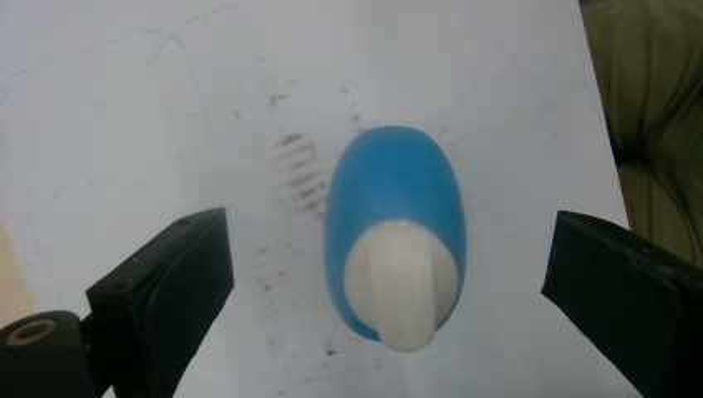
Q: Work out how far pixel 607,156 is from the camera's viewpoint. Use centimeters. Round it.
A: 28
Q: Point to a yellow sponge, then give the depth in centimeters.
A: Not in view
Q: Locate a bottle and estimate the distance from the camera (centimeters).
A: 397,178, 12 cm
